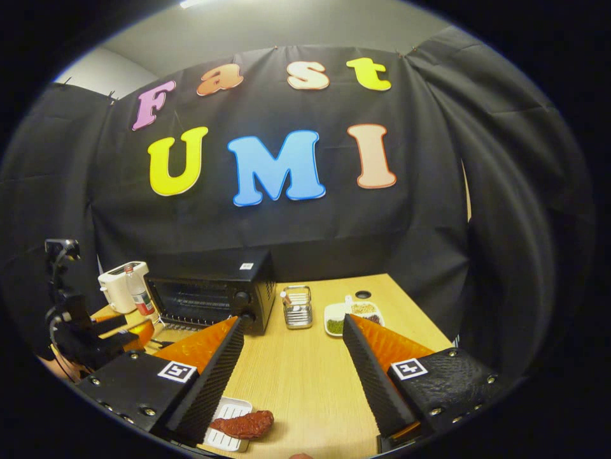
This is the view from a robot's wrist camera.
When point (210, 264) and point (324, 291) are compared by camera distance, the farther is point (324, 291).
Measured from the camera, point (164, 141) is 66.2cm away.
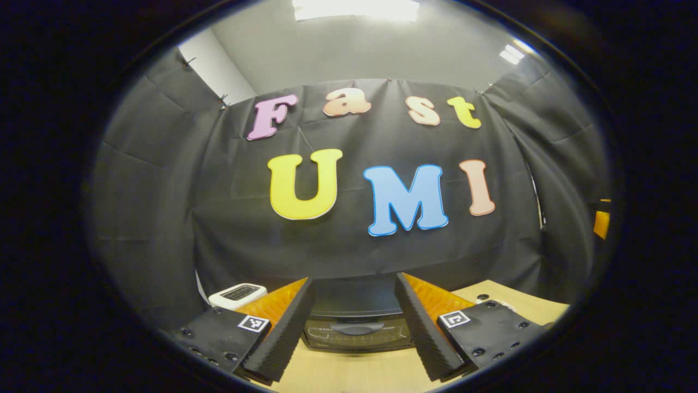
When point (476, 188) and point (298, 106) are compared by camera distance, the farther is point (298, 106).
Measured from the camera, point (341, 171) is 73.9cm away.
